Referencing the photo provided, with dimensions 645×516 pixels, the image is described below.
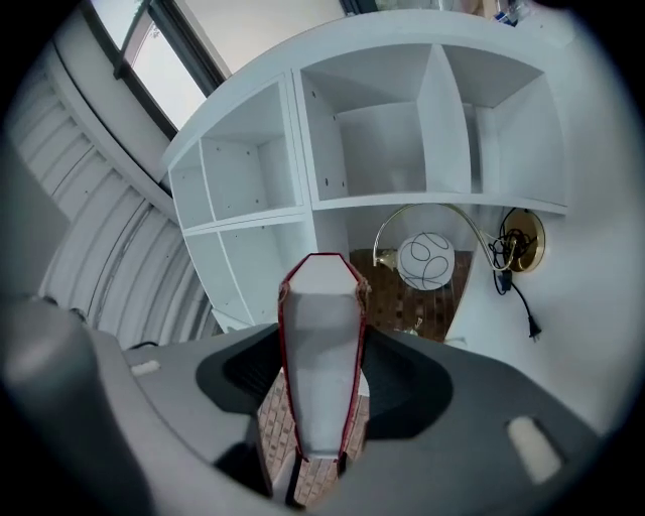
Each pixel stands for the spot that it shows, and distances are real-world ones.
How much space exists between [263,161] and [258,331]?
638 millimetres

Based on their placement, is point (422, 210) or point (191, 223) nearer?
point (191, 223)

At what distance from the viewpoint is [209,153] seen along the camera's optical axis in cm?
34.2

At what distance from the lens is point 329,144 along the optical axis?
300 millimetres

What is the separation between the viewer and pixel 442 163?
280 mm

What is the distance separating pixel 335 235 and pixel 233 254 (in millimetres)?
335

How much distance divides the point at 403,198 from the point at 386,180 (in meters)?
0.375

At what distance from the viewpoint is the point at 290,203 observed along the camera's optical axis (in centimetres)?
55.5

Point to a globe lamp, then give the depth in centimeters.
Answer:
(428, 261), 26.5 centimeters

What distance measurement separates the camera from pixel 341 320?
0.260ft

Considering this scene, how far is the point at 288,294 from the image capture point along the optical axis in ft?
0.263

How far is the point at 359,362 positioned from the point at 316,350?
0.028 m

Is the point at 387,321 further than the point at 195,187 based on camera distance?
Yes

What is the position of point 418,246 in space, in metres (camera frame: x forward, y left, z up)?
(0.283, -0.196, 0.015)

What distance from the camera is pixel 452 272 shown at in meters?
0.258

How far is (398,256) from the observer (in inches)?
12.72

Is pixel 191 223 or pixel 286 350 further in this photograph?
pixel 191 223

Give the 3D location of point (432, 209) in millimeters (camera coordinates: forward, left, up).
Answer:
(718, -605, 246)
